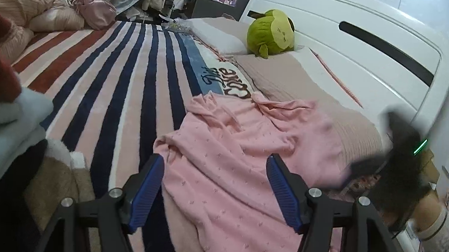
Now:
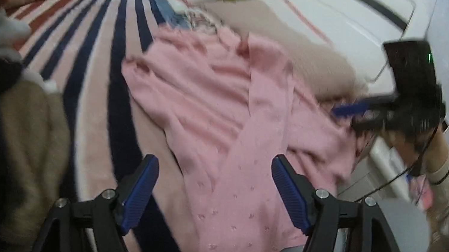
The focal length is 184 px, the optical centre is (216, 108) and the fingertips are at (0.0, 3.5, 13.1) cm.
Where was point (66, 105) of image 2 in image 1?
[95, 185]
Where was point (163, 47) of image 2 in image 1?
[196, 126]
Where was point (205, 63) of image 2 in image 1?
[237, 144]
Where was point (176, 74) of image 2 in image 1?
[208, 162]
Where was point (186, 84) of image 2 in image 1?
[218, 173]
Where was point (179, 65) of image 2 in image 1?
[211, 150]
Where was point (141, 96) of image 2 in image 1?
[174, 189]
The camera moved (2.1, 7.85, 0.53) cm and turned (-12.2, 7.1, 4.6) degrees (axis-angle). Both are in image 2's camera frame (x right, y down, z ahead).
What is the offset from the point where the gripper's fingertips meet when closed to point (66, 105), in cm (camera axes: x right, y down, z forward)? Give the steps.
Match in image 1: (95, 185)
Lens distortion: too large to triangulate
Estimated depth ≈ 18.3 cm
Right of the camera ≈ -19.8 cm
Down from the camera ≈ -0.4 cm
Offset = (right, down, depth) - fingertips = (-19.8, -0.4, 18.3) - (0.0, 3.5, 13.1) = (-19.8, -3.9, 5.2) cm
Would closing now pinch that exact spot? no
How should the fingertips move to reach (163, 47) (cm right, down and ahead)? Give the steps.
Match in image 1: (196, 126)
Lens distortion: too large to triangulate
Estimated depth ≈ 31.0 cm
Right of the camera ≈ -9.5 cm
Down from the camera ≈ -11.1 cm
Offset = (right, down, depth) - fingertips = (-9.5, -11.1, 31.0) - (0.0, 3.5, 13.1) = (-9.5, -14.6, 17.9) cm
Would closing now pinch that exact spot? no
